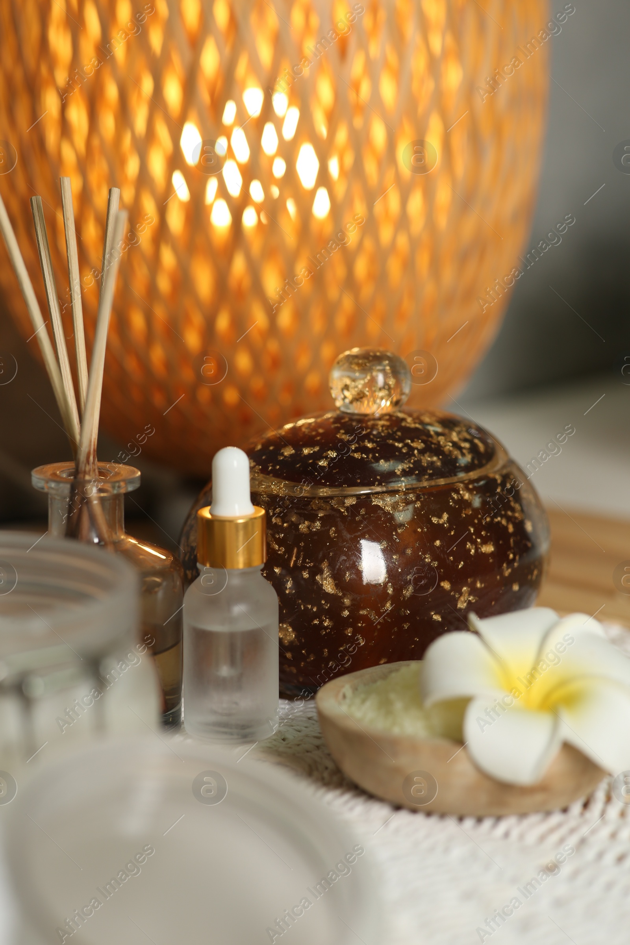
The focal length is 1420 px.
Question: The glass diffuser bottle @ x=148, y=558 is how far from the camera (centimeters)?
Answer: 46.2 cm

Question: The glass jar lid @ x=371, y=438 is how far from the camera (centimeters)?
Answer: 51.0 cm

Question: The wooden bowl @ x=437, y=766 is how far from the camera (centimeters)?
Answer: 41.5 cm

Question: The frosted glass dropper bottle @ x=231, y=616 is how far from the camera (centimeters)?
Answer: 46.5 cm

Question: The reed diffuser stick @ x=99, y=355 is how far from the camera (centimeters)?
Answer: 44.6 cm

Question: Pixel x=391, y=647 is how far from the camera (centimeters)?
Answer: 49.9 cm

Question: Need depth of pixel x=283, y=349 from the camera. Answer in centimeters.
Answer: 62.2 cm

